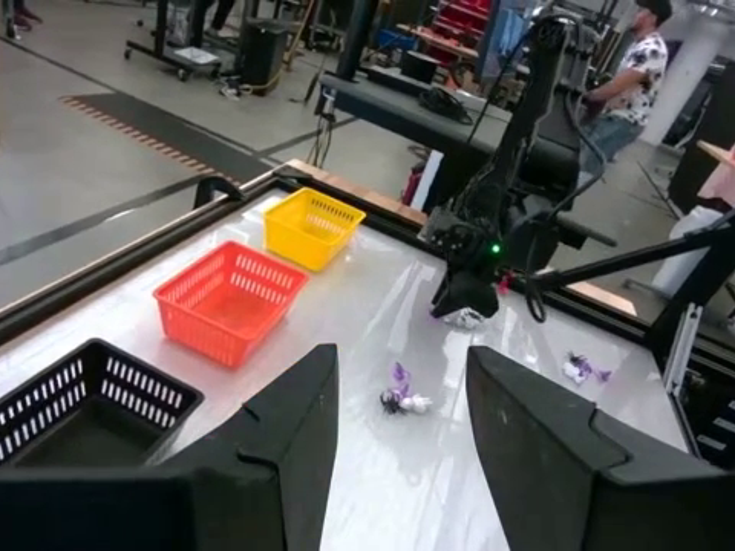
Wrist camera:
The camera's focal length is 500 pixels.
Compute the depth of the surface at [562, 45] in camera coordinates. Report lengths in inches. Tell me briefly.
The camera sees the surface at [562, 45] at a depth of 24.3 inches.
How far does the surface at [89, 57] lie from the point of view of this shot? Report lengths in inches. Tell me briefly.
The range from the camera to the surface at [89, 57] is 151.5 inches.
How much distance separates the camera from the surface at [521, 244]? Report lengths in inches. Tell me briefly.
The surface at [521, 244] appears at a camera distance of 22.4 inches.
